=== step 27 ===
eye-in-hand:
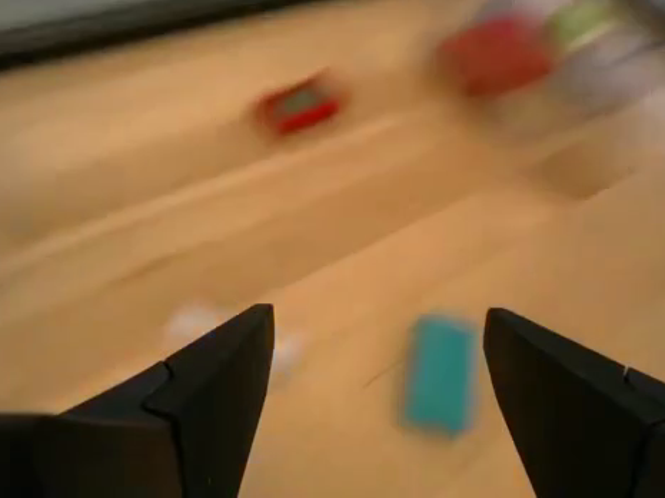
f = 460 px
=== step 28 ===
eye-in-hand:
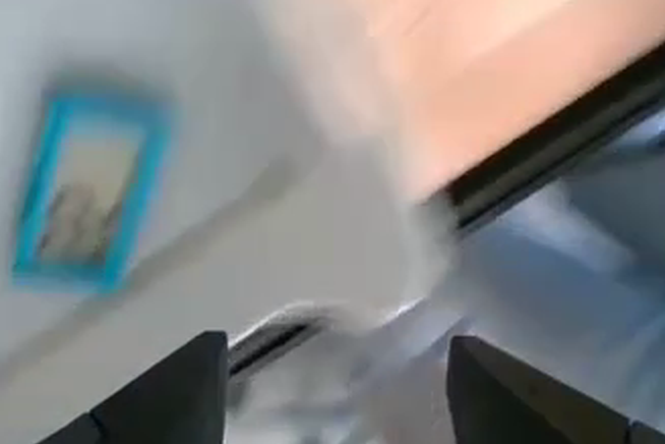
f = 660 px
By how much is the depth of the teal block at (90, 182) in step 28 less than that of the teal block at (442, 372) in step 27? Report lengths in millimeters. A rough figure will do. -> 57 mm
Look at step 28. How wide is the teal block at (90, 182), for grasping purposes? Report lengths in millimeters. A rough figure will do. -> 39 mm
